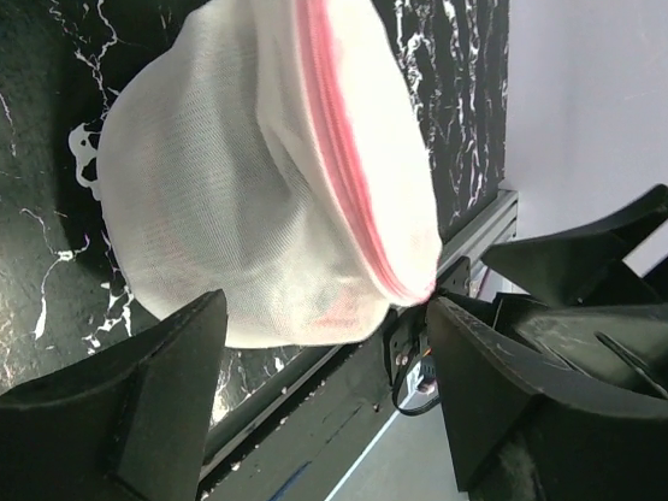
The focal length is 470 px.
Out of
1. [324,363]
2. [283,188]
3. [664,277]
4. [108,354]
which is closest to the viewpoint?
[108,354]

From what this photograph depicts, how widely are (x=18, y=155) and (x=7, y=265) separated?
0.046 m

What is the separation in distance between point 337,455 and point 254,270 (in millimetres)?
321

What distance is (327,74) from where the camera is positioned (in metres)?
0.146

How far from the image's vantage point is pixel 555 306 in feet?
1.010

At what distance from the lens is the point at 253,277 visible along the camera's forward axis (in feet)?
0.588

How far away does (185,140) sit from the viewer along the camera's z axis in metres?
0.169

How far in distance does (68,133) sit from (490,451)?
20.9 cm

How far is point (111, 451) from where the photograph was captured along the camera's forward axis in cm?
7.5

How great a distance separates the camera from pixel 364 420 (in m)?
0.467

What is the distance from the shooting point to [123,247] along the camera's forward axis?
201mm

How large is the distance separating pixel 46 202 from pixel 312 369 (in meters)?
0.256

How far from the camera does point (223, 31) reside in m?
0.165

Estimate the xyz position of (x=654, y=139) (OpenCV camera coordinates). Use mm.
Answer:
(414, -144, 598)

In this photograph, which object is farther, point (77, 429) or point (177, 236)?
point (177, 236)

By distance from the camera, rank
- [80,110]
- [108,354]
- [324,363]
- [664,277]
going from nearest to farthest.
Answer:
[108,354]
[80,110]
[664,277]
[324,363]

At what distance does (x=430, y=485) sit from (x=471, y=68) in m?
0.555

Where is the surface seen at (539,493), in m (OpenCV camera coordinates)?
(0.033, 0.039, 0.075)

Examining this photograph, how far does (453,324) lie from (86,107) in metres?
0.188

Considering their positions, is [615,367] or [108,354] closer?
[108,354]

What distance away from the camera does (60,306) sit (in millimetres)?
218

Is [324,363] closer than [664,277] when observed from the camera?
No

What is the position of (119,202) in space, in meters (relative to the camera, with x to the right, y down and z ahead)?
(-0.090, -0.020, 0.195)
